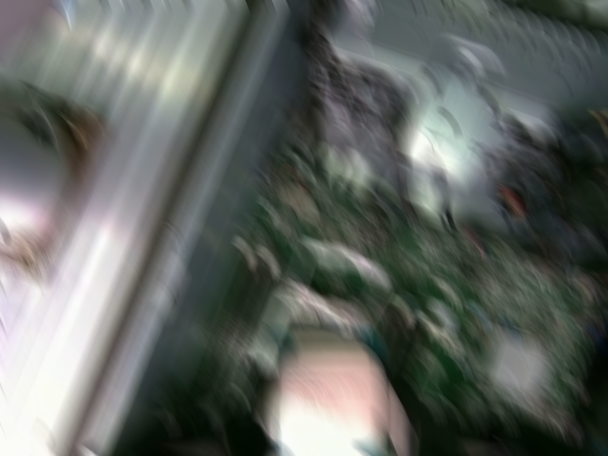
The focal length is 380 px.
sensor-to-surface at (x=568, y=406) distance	12.0 in.
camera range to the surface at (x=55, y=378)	13.3 in.
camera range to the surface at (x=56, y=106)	13.7 in.
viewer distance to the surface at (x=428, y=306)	12.4 in.
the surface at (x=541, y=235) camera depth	12.4 in.
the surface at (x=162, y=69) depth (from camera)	13.9 in.
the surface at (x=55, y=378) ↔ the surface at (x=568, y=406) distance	17.5 in.
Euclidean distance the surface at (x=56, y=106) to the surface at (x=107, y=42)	3.1 in.
